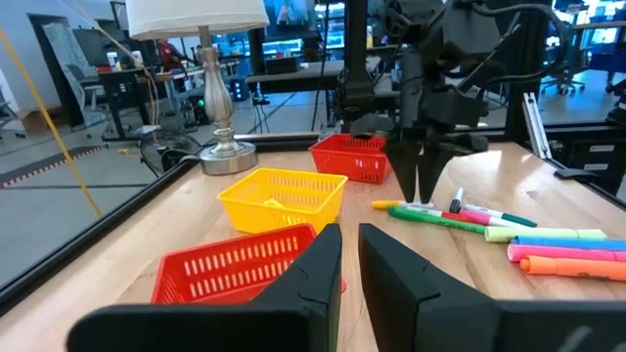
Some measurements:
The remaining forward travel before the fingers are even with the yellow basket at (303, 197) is fourteen inches.
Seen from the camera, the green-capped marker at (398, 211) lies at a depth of eighteen inches.
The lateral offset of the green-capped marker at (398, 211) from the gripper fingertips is four inches right.
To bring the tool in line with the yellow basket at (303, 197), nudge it left.
